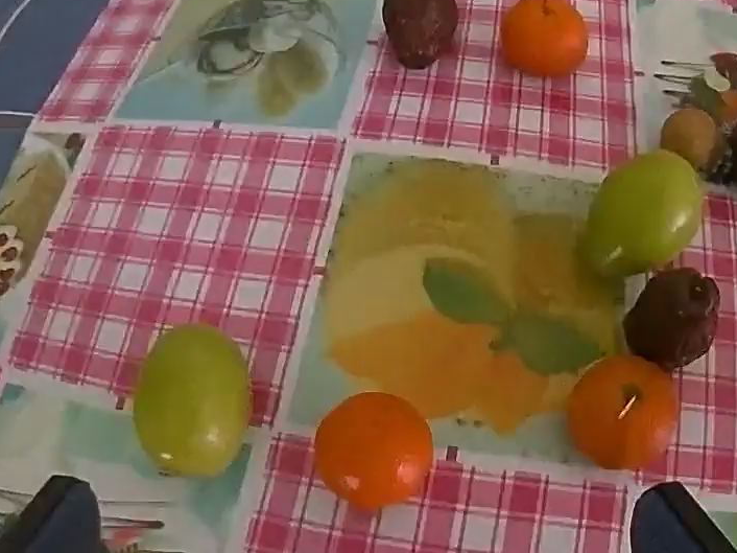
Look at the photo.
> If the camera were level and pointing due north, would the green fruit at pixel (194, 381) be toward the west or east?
west
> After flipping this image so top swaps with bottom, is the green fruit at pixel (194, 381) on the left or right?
left
